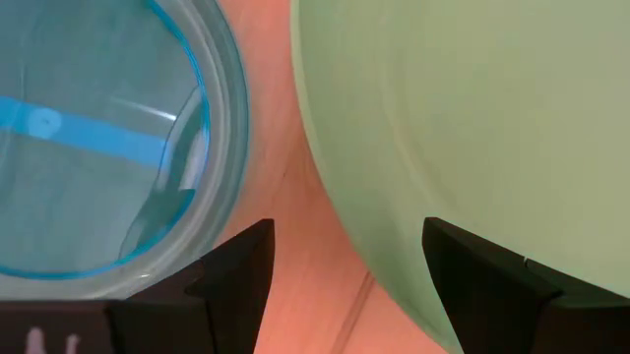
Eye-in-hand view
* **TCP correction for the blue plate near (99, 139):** left 96 mm, then up 28 mm
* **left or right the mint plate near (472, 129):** right
